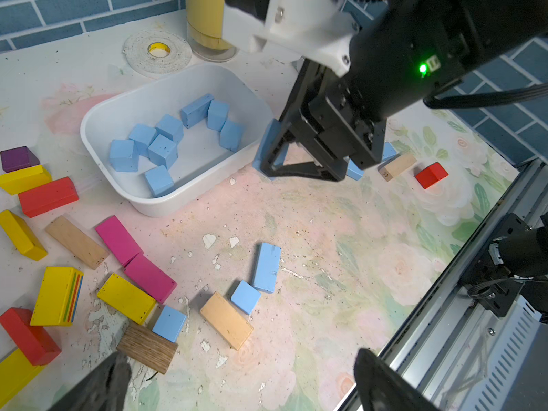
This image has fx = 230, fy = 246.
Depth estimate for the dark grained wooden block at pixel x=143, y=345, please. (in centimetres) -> 25.1 centimetres.
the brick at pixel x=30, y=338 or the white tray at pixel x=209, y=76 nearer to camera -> The brick.
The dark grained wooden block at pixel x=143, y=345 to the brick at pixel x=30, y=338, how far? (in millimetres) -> 107 millimetres.
